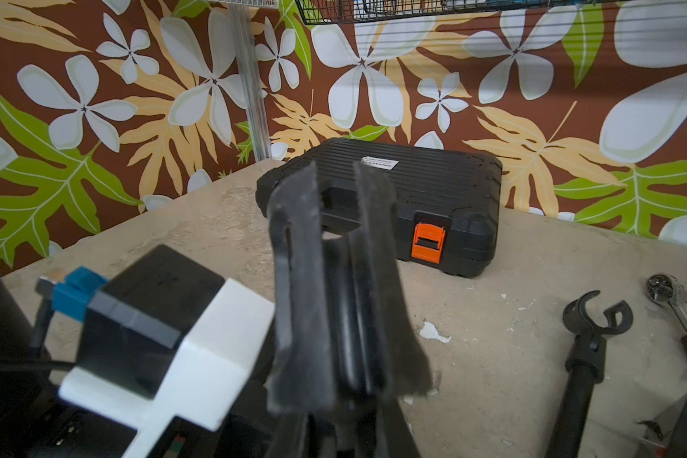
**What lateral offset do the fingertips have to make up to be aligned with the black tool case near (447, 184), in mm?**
161 millimetres to the right

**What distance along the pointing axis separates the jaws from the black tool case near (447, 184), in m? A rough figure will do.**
~0.33 metres

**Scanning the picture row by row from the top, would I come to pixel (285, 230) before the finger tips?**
yes

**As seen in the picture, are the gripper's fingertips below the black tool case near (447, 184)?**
yes

